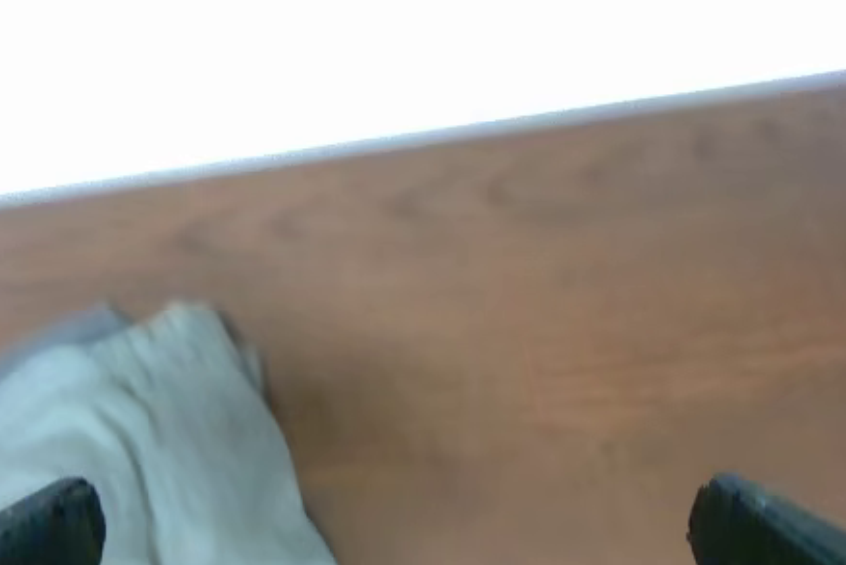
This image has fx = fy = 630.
Along the gripper's pointing direction, the cloth near <132, 411> lies ahead of the fingertips by 8.7 inches.
To line the gripper up with the cloth near <132, 411>, it needs to move 6.1 inches left.
